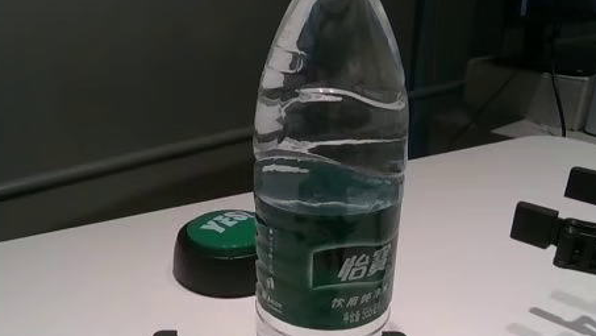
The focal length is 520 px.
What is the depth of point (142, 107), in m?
0.972
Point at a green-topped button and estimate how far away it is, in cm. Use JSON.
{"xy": [217, 243], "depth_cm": 36.6}
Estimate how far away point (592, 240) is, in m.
0.219
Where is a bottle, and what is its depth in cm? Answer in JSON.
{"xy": [330, 124], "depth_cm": 19.1}
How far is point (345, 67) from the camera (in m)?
0.187
